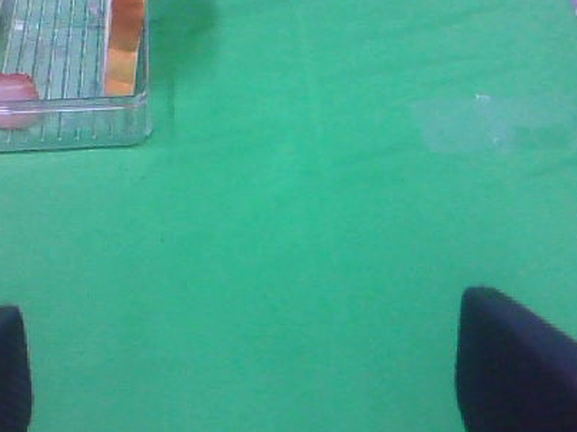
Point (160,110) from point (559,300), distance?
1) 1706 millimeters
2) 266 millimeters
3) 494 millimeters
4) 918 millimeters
2
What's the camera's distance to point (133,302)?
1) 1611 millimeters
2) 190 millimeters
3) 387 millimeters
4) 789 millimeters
3
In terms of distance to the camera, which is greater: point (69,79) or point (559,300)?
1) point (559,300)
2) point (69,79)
2
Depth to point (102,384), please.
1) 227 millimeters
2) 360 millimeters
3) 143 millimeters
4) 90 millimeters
2
